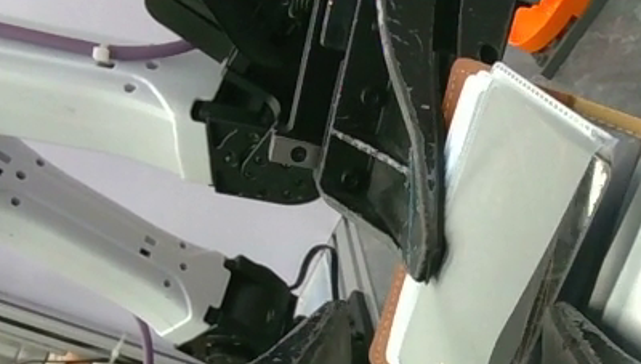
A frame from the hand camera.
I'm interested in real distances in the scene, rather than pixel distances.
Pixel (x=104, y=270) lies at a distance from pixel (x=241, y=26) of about 25.9 centimetres.
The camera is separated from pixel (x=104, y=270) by 50.8 centimetres.
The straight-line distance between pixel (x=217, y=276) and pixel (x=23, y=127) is 18.9 centimetres.
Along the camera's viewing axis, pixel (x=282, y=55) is 33.2 centimetres out.
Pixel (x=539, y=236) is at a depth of 14.6 centimetres.
